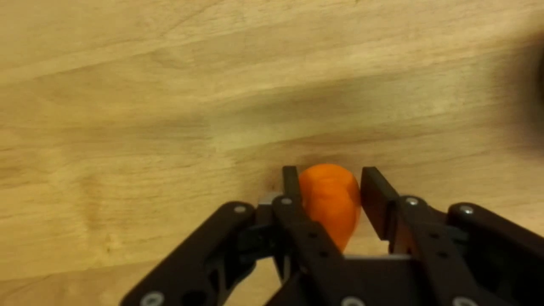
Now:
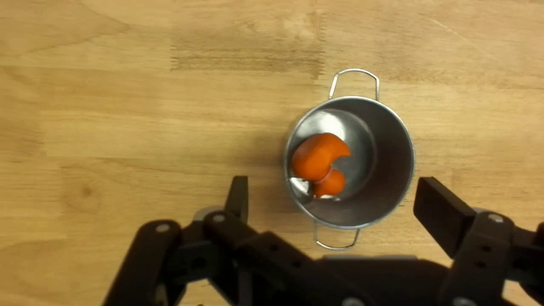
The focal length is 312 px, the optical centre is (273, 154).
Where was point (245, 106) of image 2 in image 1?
[469, 25]
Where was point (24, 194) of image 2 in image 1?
[201, 202]
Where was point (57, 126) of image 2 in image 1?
[222, 112]
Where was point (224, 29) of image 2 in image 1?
out of view
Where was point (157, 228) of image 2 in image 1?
on the gripper
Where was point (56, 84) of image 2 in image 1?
[212, 60]
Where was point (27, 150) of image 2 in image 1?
[194, 150]
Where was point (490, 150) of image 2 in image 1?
out of view
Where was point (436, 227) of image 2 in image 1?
on the gripper
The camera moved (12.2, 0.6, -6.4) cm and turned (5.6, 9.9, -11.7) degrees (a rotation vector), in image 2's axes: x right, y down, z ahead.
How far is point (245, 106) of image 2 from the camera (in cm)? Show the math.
Match in image 1: (469, 25)
Lens distortion: small
With the camera's turn undone = (469, 25) rotated by (-5.6, -9.9, 11.7) degrees = (413, 101)
Disparity in x = 413 - 245 = 168 px
Pixels from centre = 413 - 273 = 140 px
Depth = (focal length * move right - pixels from centre * move ahead) / disparity = (312 * 12.2 - 140 * (-6.4)) / 168 = (3806.4 - (-896)) / 168 = 4702.4 / 168 = 28.0 cm
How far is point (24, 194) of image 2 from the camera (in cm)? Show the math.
Match in image 1: (201, 202)
Lens distortion: small
With the camera's turn undone = (201, 202) rotated by (-5.6, -9.9, 11.7) degrees = (127, 215)
Disparity in x = 127 - 24 = 103 px
Pixels from centre = 127 - 273 = -146 px
Depth = (focal length * move right - pixels from centre * move ahead) / disparity = (312 * 12.2 - (-146) * (-6.4)) / 103 = (3806.4 - 934.4) / 103 = 2872 / 103 = 27.9 cm
